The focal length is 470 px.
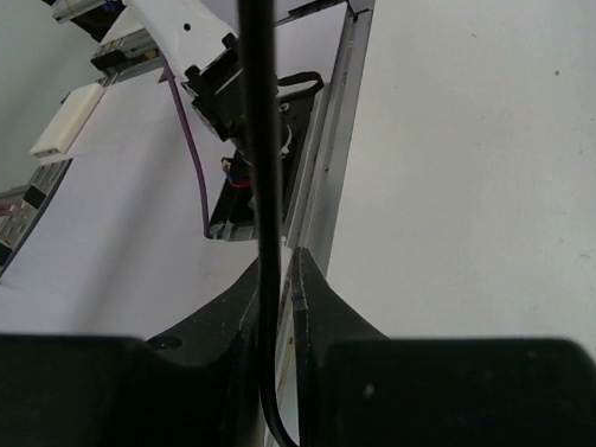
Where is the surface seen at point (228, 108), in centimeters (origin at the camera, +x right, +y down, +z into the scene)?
(-6.8, -11.3, 45.2)

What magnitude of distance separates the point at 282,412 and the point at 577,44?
0.435m

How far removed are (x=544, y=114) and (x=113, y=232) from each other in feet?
1.758

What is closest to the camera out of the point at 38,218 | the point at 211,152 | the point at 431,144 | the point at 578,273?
the point at 578,273

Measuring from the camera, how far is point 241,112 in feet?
1.496

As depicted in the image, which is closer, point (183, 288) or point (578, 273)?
point (578, 273)

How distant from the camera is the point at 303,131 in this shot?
556mm

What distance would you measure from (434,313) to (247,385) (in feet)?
0.991

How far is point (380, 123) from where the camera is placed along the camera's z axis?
503 mm

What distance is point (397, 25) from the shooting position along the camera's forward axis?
0.599m

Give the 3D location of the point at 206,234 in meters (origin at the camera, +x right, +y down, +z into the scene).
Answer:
(-0.103, 0.012, 0.529)

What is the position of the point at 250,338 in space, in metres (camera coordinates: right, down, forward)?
(-0.008, 0.020, 0.083)

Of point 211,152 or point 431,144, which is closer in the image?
point 431,144

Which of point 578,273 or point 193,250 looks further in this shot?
point 193,250

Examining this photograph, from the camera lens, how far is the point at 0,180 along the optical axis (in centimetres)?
224.7

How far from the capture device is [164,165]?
672 millimetres

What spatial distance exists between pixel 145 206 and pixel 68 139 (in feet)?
1.179

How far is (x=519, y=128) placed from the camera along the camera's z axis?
0.412m

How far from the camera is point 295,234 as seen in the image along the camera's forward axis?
0.476 metres

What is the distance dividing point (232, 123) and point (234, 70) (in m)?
0.051

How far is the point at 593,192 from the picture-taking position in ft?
1.135

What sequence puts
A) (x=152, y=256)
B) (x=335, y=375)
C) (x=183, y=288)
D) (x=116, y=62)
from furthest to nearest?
(x=116, y=62) → (x=152, y=256) → (x=183, y=288) → (x=335, y=375)

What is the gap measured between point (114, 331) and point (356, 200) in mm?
299
